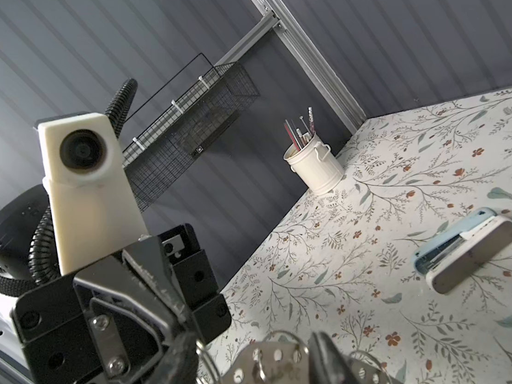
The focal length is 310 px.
The object referred to as the stapler at (461,248) is roughly 0.10 m long.
